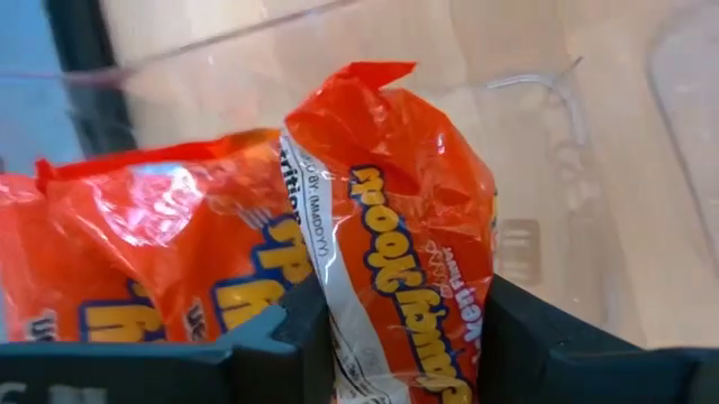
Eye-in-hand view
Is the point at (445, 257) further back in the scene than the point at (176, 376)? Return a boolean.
True

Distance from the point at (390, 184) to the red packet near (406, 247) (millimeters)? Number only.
13

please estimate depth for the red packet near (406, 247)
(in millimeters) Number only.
73

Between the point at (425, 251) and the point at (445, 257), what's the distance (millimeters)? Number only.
4

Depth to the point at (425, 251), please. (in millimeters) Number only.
73

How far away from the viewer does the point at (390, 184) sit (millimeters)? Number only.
76

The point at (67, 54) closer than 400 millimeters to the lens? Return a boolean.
True

